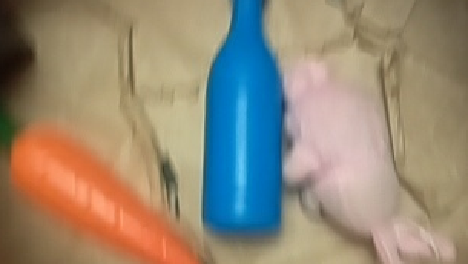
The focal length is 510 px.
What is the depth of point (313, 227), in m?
0.222
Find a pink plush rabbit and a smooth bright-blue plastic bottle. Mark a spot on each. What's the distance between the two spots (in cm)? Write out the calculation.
Pink plush rabbit: at (339, 157), depth ≈ 20.0 cm
Smooth bright-blue plastic bottle: at (243, 102), depth ≈ 20.2 cm
Gap across the image ≈ 4.4 cm
Depth gap = 20.2 - 20.0 = 0.2 cm
Straight-line distance = sqrt(gap across the image^2 + depth gap^2) = sqrt(4.4^2 + 0.2^2) = 4.4 cm
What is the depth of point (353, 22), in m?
0.231
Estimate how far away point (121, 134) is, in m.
0.230
